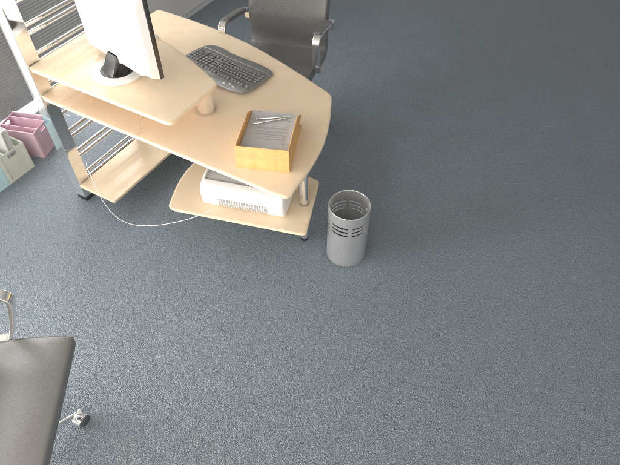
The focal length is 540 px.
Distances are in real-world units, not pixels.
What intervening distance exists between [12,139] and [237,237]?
153cm

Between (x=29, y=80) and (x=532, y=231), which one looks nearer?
(x=29, y=80)

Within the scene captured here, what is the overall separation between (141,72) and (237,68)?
0.55 meters

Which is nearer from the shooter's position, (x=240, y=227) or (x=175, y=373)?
(x=175, y=373)

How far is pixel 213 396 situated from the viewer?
237 centimetres

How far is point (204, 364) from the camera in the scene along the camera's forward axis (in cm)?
247

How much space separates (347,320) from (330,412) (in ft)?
1.54

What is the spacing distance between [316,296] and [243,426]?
0.74m

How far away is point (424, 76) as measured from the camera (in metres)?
4.01

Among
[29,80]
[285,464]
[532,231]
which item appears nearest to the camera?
[285,464]

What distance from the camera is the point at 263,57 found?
2.83m

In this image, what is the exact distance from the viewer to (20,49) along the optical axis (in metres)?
2.42

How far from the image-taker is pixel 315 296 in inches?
107

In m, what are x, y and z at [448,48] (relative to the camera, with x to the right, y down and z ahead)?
(1.10, -1.47, 4.27)

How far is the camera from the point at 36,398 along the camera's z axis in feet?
5.90

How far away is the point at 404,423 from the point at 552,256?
4.21 feet

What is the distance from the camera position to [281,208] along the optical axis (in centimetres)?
261

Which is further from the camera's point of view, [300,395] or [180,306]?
[180,306]

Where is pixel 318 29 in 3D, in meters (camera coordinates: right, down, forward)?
(0.04, -1.10, 2.92)

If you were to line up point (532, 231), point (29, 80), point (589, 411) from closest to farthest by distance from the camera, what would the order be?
point (589, 411)
point (29, 80)
point (532, 231)

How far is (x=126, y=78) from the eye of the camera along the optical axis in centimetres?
240

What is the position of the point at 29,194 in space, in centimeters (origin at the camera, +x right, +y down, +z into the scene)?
(-167, -22, 319)

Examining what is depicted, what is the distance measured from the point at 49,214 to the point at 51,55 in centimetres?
95
